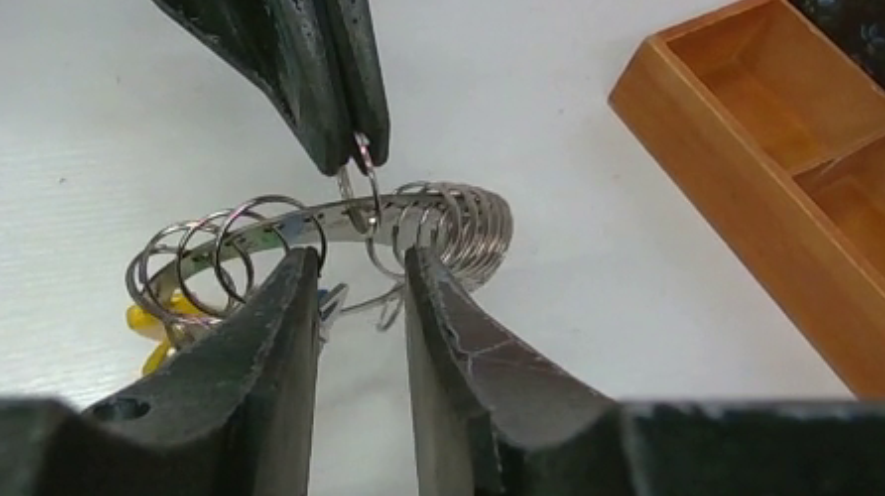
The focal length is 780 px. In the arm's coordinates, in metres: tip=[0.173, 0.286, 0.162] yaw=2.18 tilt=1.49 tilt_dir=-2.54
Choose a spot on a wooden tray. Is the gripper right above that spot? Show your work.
Wooden tray: pixel (864, 209)
Where the gripper would land: (301, 461)
Offset right in the picture ≈ 0.265 m
Offset up in the picture ≈ 0.124 m
Picture right, in the arm's axes = (cos(yaw), sin(yaw)) = (cos(2.18), sin(2.18)) = (-0.572, 0.820)
Picture up, in the arm's axes = (-sin(yaw), cos(yaw)) = (-0.820, -0.572)
Move = offset right * picture right + offset up * picture up = 0.265 * (-0.572, 0.820) + 0.124 * (-0.820, -0.572) = (-0.253, 0.146) m
New position = tip + move = (0.173, 0.286) + (-0.253, 0.146) = (-0.080, 0.432) m
Length of the move = sqrt((-0.253)^2 + 0.146^2) = 0.292 m
Lined up (within 0.02 m)? 0.292 >= 0.02, so no
